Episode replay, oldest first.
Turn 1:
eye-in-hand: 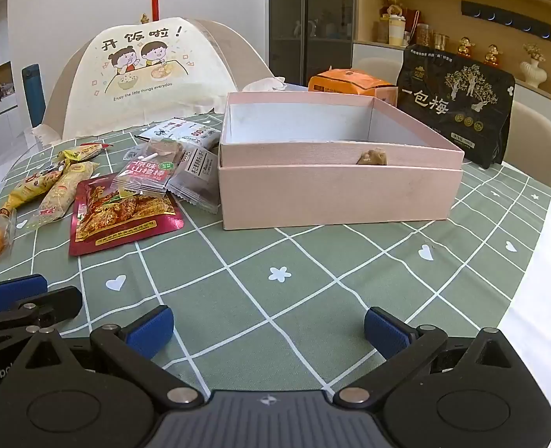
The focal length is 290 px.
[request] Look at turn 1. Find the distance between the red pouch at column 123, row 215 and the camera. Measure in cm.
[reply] Approx. 21.9 centimeters.
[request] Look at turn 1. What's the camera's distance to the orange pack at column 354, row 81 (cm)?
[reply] Approx. 46.4 centimeters.
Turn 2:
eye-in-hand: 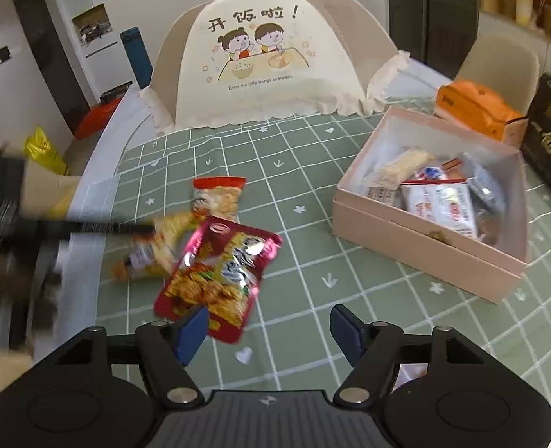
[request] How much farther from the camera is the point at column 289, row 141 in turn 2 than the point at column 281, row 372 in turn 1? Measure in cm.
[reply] 31.9 centimeters.
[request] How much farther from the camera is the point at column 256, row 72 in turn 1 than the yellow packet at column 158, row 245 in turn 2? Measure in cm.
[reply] 49.4 centimeters.
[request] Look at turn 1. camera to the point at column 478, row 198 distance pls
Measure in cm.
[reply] Approx. 27.5 centimeters.
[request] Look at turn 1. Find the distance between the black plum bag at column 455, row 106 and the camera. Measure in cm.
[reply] Approx. 38.6 centimeters.
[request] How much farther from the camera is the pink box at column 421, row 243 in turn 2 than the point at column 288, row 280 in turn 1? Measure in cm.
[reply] 6.5 centimeters.
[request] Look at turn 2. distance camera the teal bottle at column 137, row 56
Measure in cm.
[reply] Approx. 75.0 centimeters.
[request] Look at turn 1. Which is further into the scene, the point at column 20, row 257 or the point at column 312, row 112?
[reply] The point at column 312, row 112.
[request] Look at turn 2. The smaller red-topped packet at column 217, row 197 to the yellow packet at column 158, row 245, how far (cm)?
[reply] Approx. 9.7 centimeters.
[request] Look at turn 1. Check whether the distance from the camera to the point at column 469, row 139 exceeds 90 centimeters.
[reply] No.
